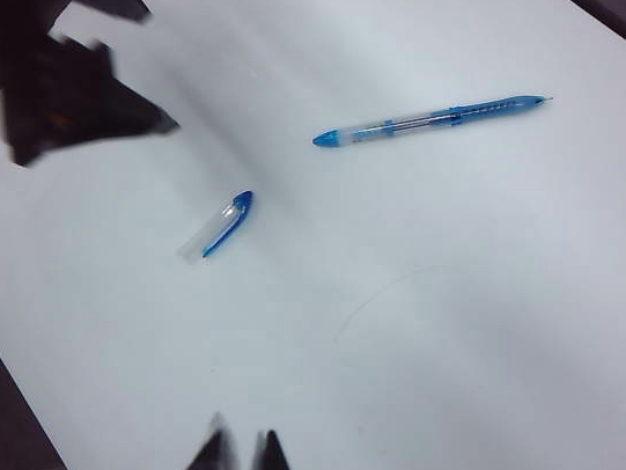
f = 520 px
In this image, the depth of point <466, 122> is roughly 0.32m.
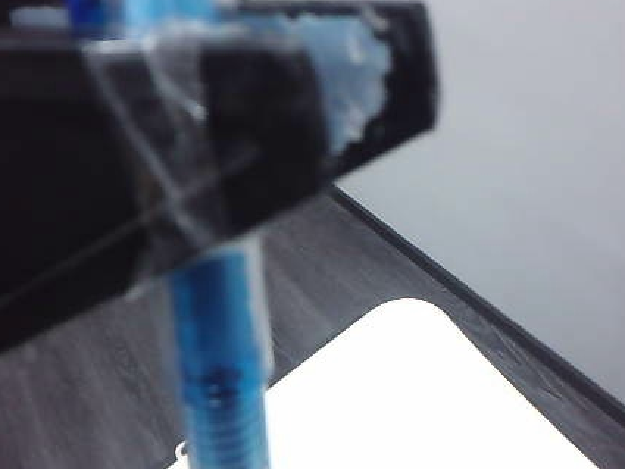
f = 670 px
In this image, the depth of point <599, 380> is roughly 1.17m.
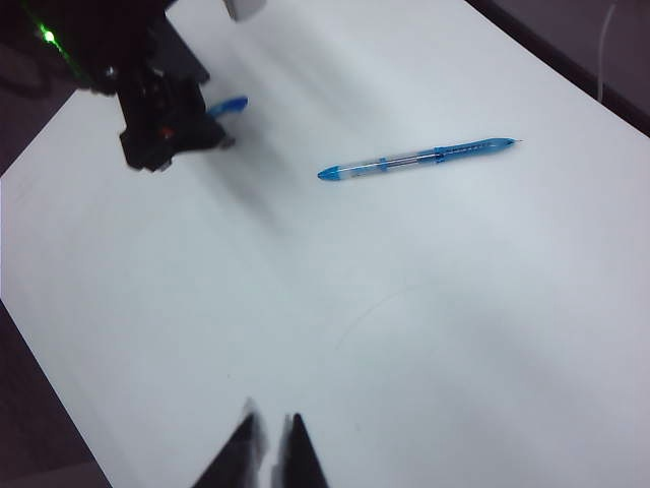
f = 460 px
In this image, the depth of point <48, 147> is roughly 0.43m.
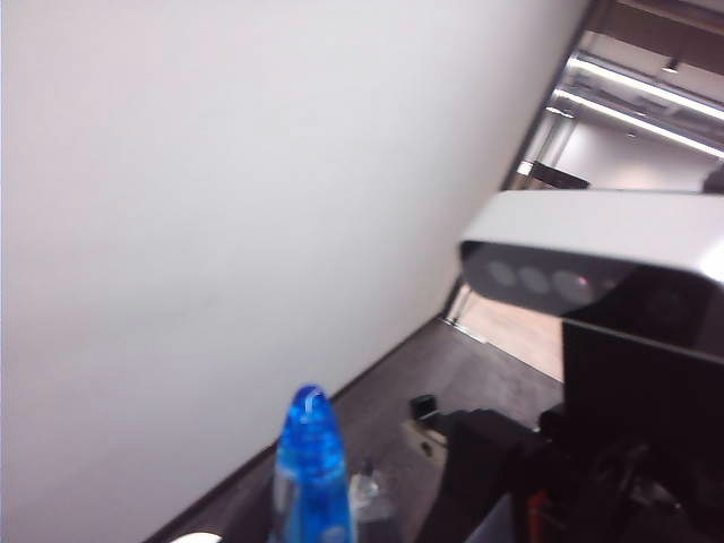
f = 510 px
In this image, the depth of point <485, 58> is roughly 1.49m.
